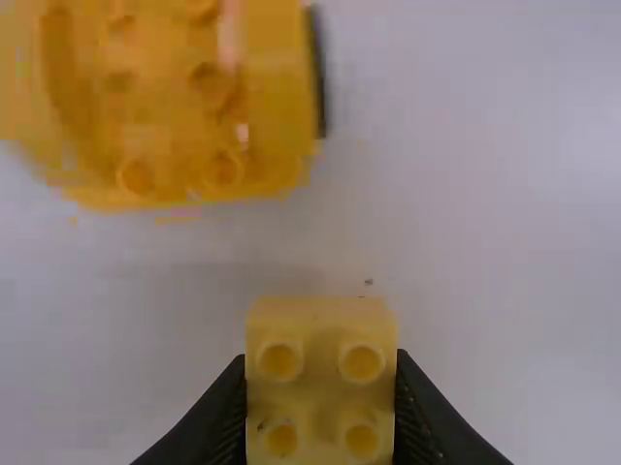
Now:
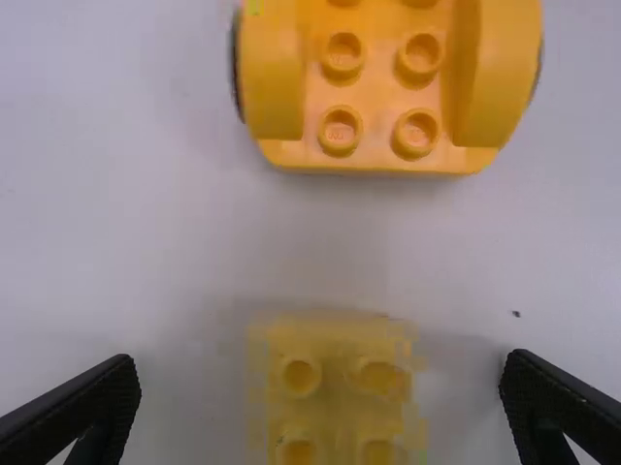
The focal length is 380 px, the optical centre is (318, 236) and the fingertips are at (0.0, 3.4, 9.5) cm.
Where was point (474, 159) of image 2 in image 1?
[284, 178]
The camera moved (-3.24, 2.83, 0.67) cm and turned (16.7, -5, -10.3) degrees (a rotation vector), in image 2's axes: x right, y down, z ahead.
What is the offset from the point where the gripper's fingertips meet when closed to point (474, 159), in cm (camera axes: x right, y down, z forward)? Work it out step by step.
In image 1: (284, 178)
Lens distortion: small
Corrected for the turn = (284, 178) rotated by (-16.7, 5, 10.3) degrees = (318, 287)
Parallax in x = 318 - 474 = -156 px
Pixels from centre = 318 - 318 = 0 px
Depth = (focal length · move right - pixels from centre · move ahead) / parallax = (380 · (-3.24) - 0 · 0.67) / (-156) = (-1231.2 - 0) / (-156) = -1231.2 / (-156) = 7.9 cm
Right of the camera = (x - centre x) · depth / focal length = (474 - 318) · 7.9 / 380 = 3.2 cm
Down from the camera = (y - centre y) · depth / focal length = (159 - 236) · 7.9 / 380 = -1.6 cm
From the fingertips = (right, down, depth) - fingertips = (3.2, -1.6, 7.9) - (0.0, 3.4, 9.5) = (3.2, -5.0, -1.6) cm
Between the fingers? no
